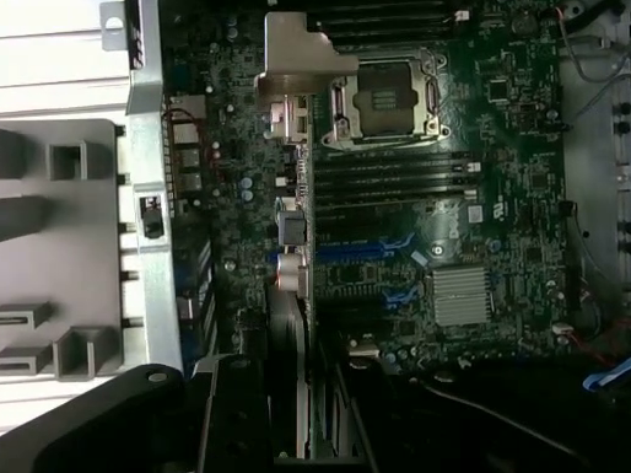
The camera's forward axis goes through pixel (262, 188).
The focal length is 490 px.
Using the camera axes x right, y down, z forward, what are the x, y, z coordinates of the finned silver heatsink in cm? (15.7, 8.9, 37.8)
